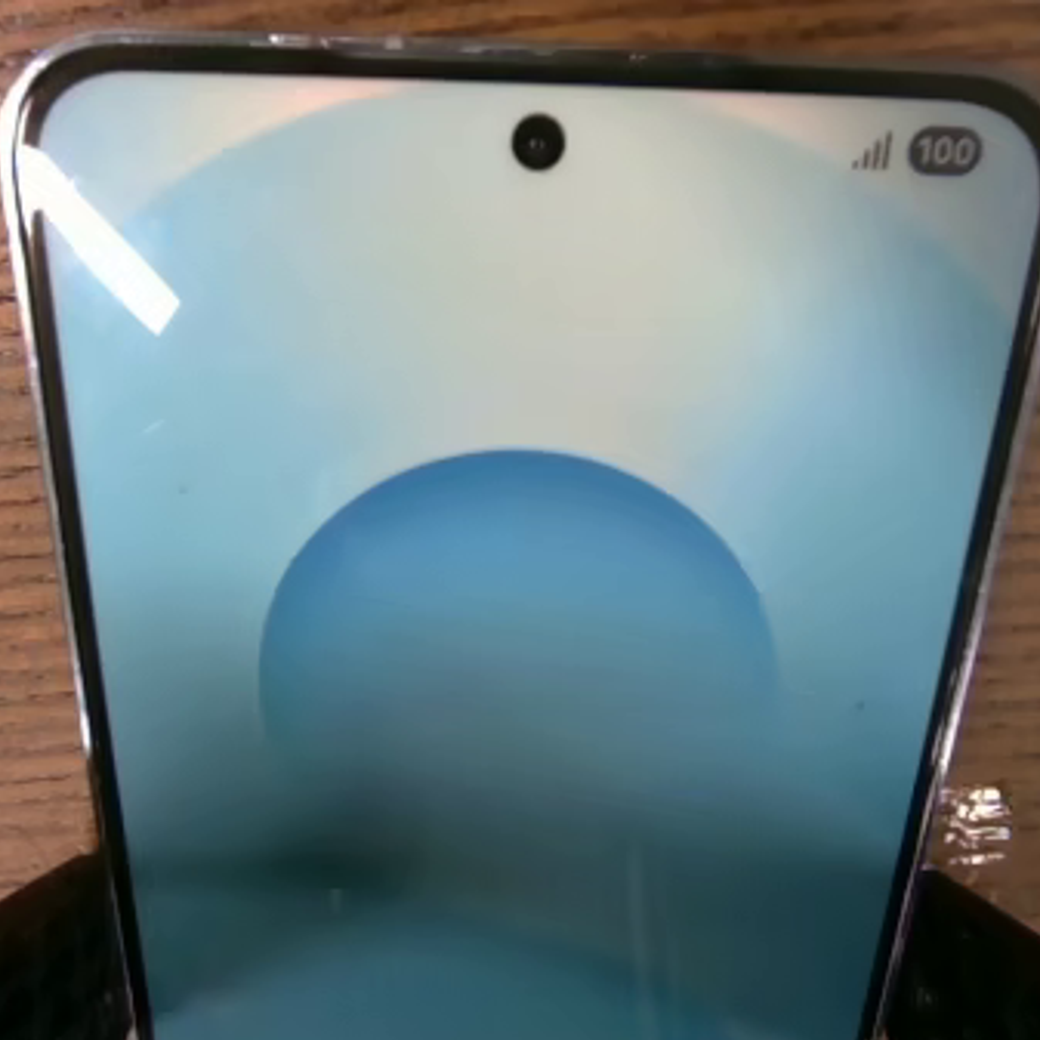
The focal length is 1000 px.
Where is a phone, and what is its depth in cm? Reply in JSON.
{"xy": [535, 334], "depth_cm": 6.9}
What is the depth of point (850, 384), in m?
0.070
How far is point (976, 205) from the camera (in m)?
0.066
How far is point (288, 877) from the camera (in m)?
0.085
